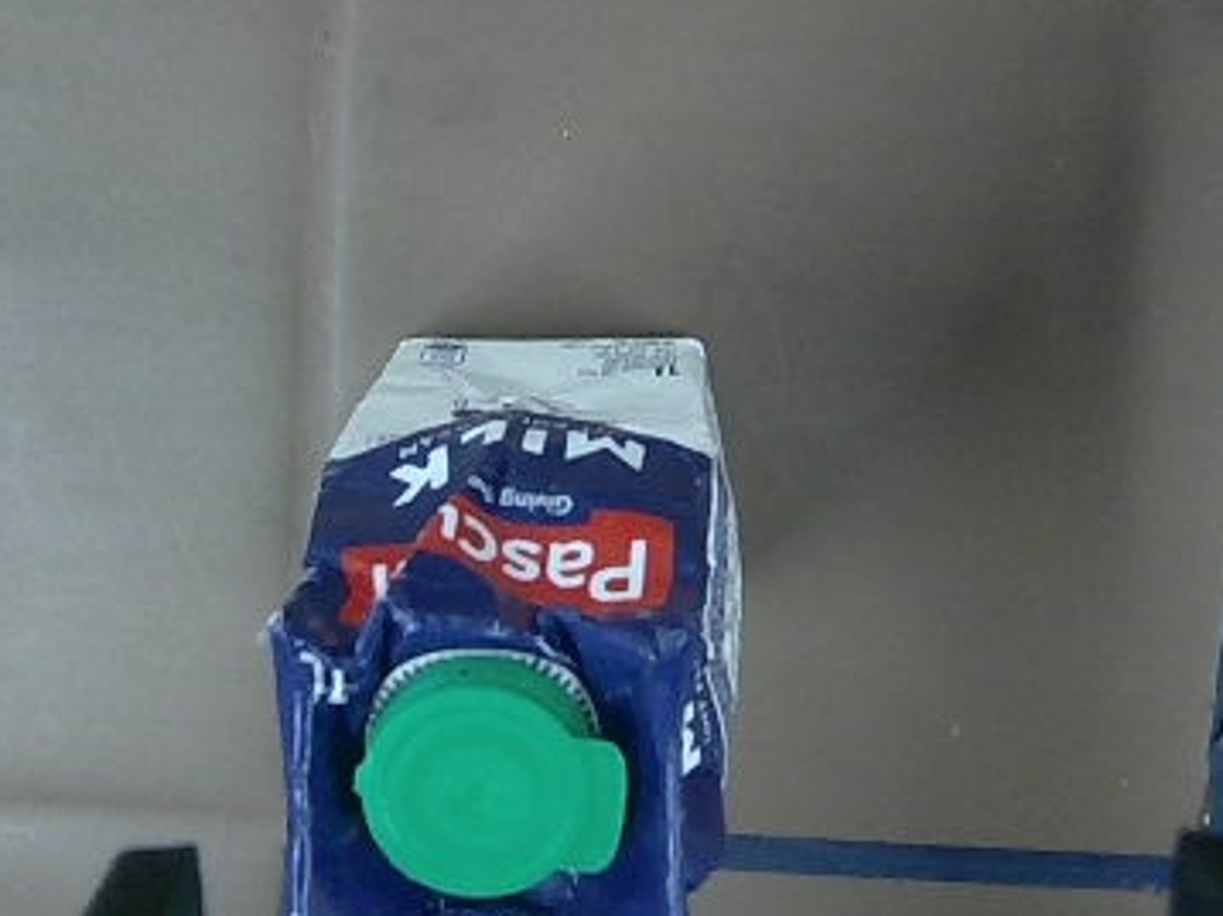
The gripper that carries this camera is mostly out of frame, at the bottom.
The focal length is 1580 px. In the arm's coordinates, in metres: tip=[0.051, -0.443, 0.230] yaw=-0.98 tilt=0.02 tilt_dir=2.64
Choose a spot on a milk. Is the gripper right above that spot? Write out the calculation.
Milk: pixel (503, 818)
Spot straight below the gripper: (659, 707)
Gap right in the picture ≈ -0.022 m
Gap up in the picture ≈ -0.014 m
Picture right, in the arm's axes = (cos(yaw), sin(yaw)) = (cos(-0.98), sin(-0.98)) = (0.557, -0.830)
Picture up, in the arm's axes = (-sin(yaw), cos(yaw)) = (0.830, 0.557)
Move = gap right · picture right + gap up · picture up = -0.022 · (0.557, -0.830) + (-0.014) · (0.830, 0.557) = (-0.024, 0.010) m
Target = tip + move = (0.051, -0.443) + (-0.024, 0.010) = (0.027, -0.433) m
Distance to move = √((-0.024)² + 0.010²) = 0.026 m
Lined up (within 0.02 m)? 0.026 ≥ 0.02, so no
